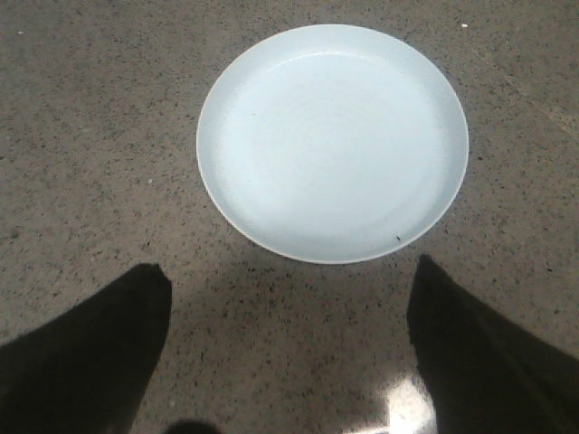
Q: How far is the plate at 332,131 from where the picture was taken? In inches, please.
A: 12.7 inches
